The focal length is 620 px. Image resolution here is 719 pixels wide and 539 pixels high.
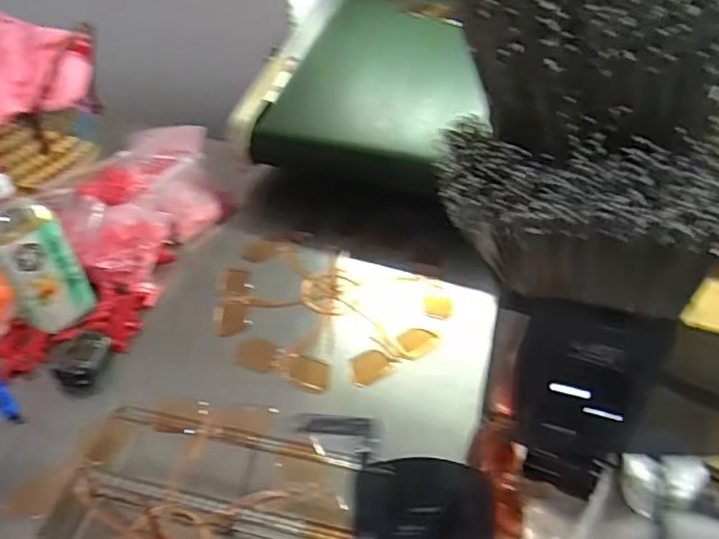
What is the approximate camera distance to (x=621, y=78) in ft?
1.47

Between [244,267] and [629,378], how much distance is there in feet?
1.76

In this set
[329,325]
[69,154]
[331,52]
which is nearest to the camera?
[329,325]

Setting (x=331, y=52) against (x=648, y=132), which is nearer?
(x=648, y=132)

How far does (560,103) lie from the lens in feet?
1.56

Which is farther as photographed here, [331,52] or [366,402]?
[331,52]

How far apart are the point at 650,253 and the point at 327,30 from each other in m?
0.82

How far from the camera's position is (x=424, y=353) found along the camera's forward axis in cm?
77.6

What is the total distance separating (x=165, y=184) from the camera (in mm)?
987

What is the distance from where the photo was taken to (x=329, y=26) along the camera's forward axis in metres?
1.14

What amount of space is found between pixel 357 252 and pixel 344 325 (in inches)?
7.33

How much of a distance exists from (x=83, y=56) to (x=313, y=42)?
0.40 m

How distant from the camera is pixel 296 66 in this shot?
41.62 inches

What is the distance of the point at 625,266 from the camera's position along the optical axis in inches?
19.64

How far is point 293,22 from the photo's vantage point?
1153 mm

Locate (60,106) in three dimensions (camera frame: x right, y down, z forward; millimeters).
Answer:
(-434, -237, 889)

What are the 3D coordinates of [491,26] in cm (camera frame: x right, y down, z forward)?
(9.4, -17.3, 44.6)

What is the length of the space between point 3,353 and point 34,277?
0.408 feet

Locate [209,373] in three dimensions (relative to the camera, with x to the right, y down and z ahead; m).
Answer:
(-0.184, 0.128, 0.759)

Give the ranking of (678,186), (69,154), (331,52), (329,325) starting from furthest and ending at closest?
(331,52)
(69,154)
(329,325)
(678,186)

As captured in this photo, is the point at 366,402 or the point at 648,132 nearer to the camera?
the point at 648,132

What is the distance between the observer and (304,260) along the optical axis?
895 mm

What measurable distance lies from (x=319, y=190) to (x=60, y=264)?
1.312 feet
